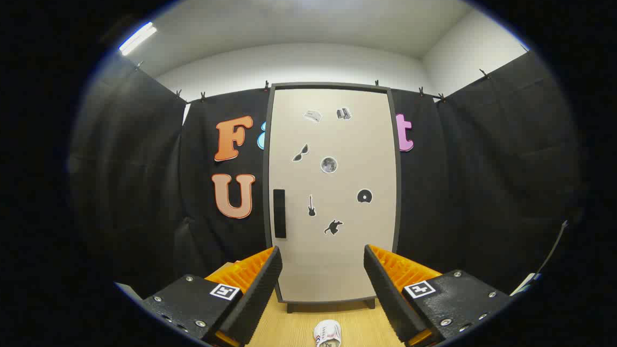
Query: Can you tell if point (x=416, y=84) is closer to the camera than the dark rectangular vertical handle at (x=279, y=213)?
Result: No
